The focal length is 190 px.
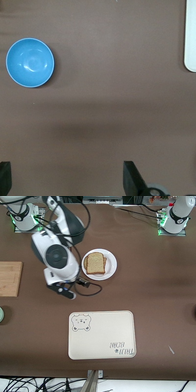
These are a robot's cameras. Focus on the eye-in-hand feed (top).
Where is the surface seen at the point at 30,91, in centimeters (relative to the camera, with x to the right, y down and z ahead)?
(-20.8, -2.0, 56.5)

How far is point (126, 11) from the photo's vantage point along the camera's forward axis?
21.22 inches

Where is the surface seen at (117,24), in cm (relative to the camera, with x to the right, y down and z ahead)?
(5.4, -20.9, 54.4)

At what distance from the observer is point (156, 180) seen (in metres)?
0.629

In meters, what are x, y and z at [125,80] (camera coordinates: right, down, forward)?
(0.079, -0.052, 0.572)

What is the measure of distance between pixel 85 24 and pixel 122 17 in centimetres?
10.9

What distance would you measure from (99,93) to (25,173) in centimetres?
35.8

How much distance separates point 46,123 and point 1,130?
0.149 meters

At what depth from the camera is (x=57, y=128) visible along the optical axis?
0.587 meters

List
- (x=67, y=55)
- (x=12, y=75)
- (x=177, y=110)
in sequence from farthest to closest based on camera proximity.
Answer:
1. (x=177, y=110)
2. (x=67, y=55)
3. (x=12, y=75)

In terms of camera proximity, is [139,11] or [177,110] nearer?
[139,11]

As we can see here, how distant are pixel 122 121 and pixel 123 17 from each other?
0.306 m

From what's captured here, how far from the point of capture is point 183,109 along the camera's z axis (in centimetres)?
59.4

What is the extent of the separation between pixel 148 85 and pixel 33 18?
38.9 cm

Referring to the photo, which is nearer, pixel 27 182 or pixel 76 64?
pixel 76 64

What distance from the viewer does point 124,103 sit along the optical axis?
0.583 meters

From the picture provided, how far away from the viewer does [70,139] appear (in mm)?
595

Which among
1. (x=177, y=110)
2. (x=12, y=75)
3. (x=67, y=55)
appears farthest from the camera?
(x=177, y=110)

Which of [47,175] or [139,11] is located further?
[47,175]

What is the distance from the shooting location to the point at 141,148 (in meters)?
0.609

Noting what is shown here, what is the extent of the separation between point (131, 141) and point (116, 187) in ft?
0.543

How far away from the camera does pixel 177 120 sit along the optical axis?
0.599 metres

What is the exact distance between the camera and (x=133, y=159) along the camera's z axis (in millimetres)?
614
